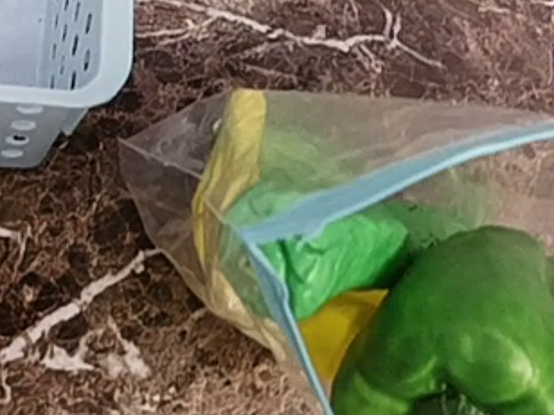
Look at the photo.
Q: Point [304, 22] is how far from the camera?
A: About 13.7 inches.
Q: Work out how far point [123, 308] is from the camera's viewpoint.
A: The camera is 9.7 inches from point [123, 308].
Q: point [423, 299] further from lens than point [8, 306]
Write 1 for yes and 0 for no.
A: 0
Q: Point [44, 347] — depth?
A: I'd say 8.9 inches.
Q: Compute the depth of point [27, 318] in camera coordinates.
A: Roughly 8.9 inches.
